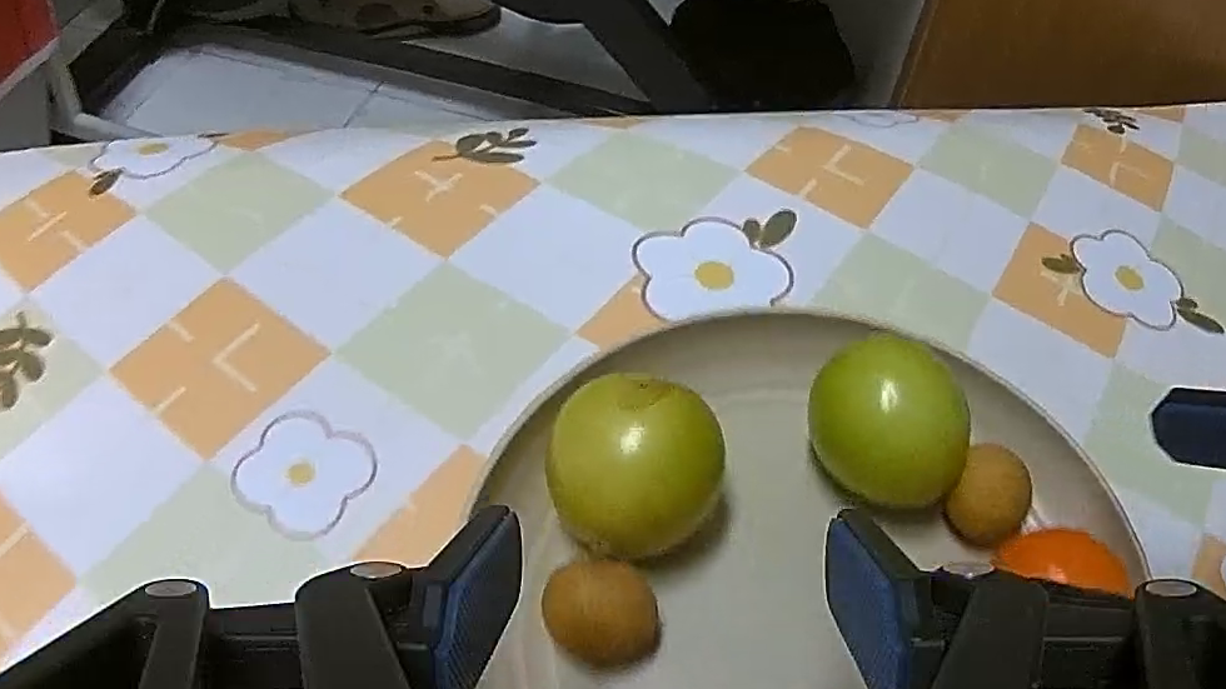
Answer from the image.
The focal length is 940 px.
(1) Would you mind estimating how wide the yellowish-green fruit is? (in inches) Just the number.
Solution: 1.8
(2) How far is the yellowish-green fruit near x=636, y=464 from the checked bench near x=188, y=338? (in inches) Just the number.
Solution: 6.6
